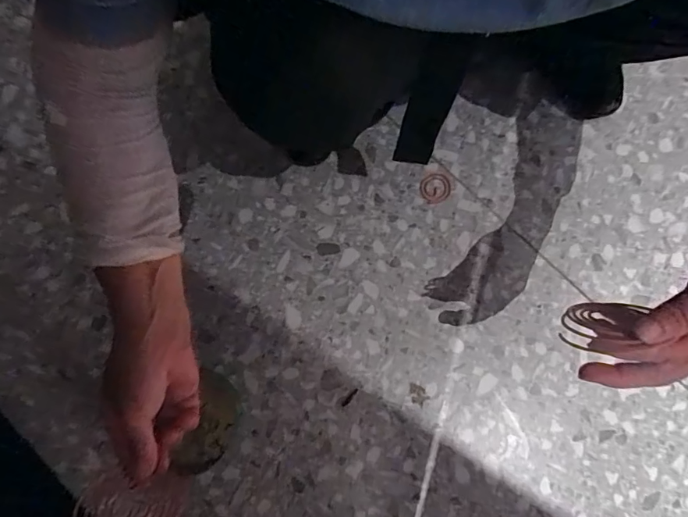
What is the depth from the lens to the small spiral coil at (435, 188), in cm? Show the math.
Opposite edges: (419, 187), (451, 187)
Actual size across the line of sight ~ 3.7 cm
Size in pixels = 451 - 419 = 32 px
Focal length ~ 460 px
Depth = focal length * actual size / size in pixels = 460 * 3.7 / 32 = 53.2 cm
